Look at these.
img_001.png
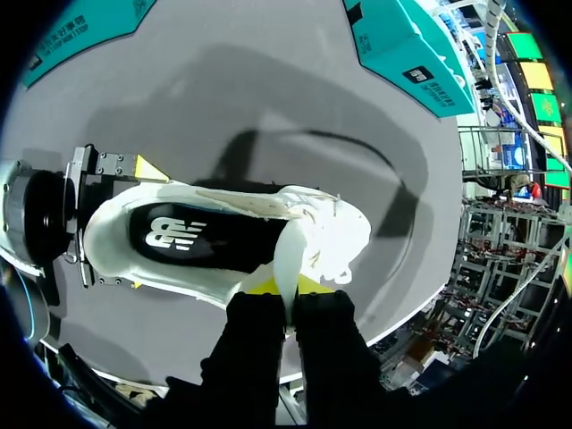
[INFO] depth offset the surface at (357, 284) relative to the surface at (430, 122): -72 millimeters.
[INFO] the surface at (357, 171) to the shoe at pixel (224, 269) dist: 228 millimeters.
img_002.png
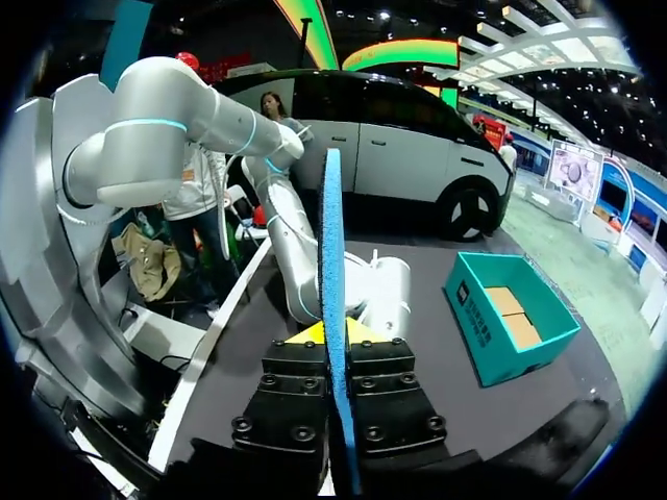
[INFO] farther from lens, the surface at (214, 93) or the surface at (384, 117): The surface at (384, 117).
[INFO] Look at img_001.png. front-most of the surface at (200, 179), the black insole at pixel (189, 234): The black insole at pixel (189, 234).
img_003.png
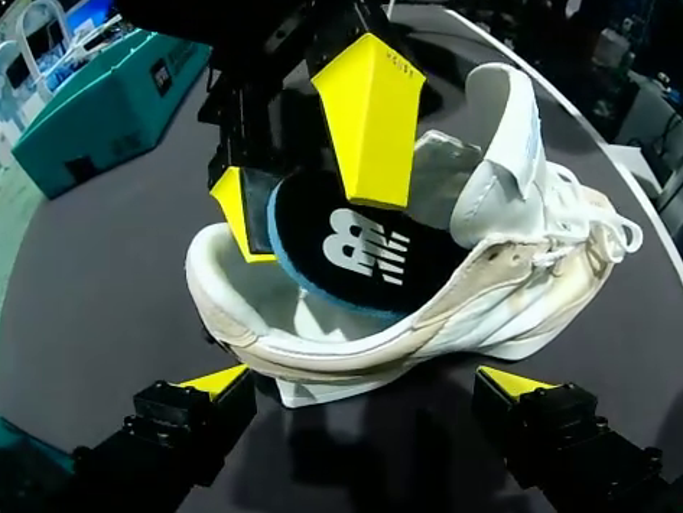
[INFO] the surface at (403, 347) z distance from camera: 111 millimeters.
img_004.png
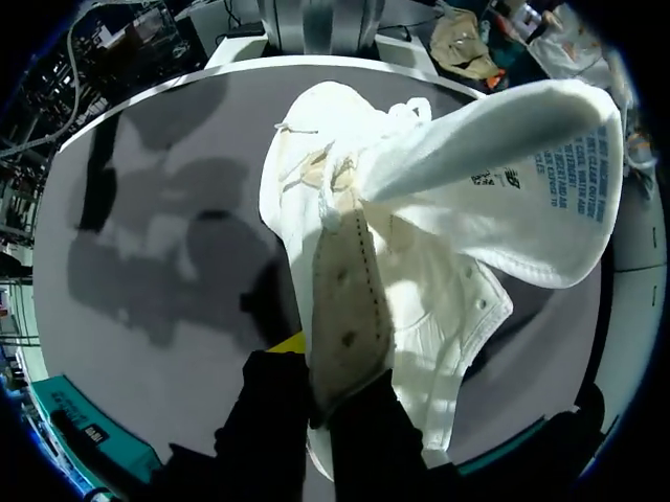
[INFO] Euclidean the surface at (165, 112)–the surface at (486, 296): 492 millimeters.
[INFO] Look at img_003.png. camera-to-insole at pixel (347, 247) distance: 103 millimeters.
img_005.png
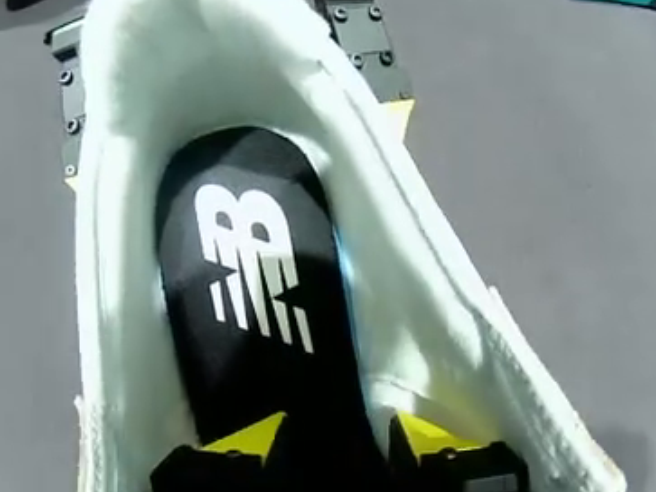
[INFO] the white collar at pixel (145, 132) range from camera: 92 millimeters.
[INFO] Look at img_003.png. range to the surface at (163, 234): 270 millimeters.
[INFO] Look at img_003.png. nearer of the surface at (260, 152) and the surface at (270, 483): The surface at (260, 152).
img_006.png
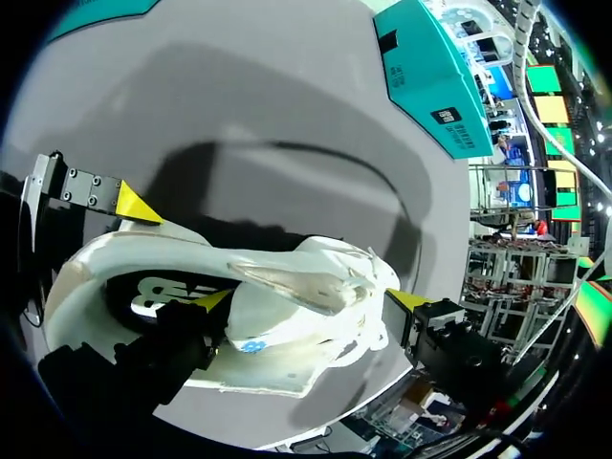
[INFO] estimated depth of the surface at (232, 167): 161 millimeters.
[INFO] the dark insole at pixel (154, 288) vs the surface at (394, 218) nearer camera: The dark insole at pixel (154, 288).
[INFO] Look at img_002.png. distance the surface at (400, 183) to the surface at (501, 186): 1488 millimeters.
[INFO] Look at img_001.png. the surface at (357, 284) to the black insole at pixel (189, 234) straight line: 284 millimeters.
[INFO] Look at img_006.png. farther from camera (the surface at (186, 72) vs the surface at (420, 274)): The surface at (420, 274).
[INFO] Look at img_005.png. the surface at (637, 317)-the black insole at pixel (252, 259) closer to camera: The black insole at pixel (252, 259).
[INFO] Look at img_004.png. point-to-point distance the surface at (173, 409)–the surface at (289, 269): 248 millimeters.
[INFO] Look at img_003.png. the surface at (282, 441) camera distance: 169 millimeters.
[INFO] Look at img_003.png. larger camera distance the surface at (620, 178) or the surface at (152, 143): The surface at (152, 143).
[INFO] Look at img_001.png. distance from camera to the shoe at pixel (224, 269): 175 millimeters.
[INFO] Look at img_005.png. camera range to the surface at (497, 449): 73 millimeters.
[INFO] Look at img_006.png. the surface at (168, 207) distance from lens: 132 millimeters.
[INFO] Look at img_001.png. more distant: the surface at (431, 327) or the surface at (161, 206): The surface at (431, 327).
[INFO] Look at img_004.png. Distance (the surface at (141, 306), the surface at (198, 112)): 263 millimeters.
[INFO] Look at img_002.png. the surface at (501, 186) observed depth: 2335 millimeters.
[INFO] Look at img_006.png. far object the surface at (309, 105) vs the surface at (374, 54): The surface at (374, 54).
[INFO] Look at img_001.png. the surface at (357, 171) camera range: 276 millimeters.
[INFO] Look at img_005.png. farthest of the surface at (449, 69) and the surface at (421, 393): The surface at (449, 69).
